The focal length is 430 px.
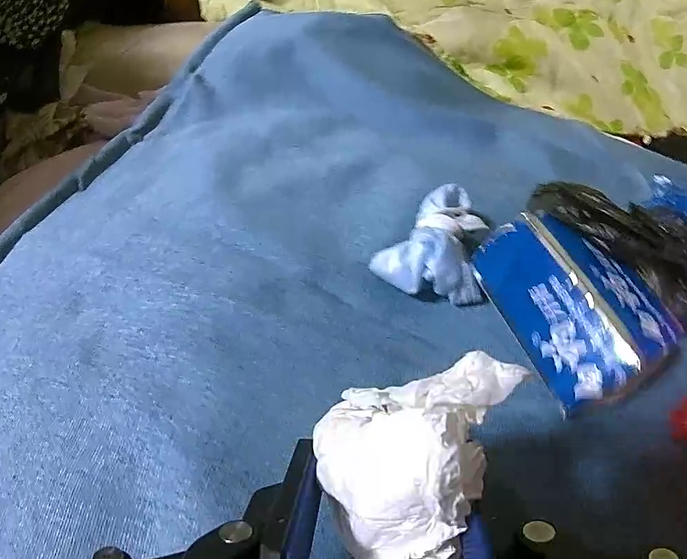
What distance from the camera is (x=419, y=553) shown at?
2.87 inches

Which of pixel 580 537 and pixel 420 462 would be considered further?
pixel 580 537

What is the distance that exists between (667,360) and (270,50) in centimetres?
46.4

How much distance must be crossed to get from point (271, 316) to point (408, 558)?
0.132m

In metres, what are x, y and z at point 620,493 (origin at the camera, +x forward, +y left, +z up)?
(0.129, -0.111, -0.082)

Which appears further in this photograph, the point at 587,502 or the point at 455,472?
the point at 587,502

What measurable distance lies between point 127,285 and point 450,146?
0.285 metres

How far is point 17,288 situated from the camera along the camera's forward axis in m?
0.199

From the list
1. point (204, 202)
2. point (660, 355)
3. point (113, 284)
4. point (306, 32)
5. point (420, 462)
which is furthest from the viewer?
point (306, 32)

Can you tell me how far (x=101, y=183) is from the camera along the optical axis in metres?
0.292

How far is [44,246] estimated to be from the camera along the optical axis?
0.750 feet

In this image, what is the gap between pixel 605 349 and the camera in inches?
5.63

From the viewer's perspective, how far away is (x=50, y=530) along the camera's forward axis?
107 mm

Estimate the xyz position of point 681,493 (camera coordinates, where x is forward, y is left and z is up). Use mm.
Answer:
(123, -145, -87)

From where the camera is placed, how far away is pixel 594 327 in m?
0.149

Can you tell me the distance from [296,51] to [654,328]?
0.430 meters

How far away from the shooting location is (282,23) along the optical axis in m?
0.451

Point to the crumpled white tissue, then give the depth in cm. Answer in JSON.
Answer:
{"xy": [401, 491], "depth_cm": 7.3}

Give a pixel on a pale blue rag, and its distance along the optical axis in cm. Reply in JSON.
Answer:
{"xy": [434, 247], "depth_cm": 20.3}
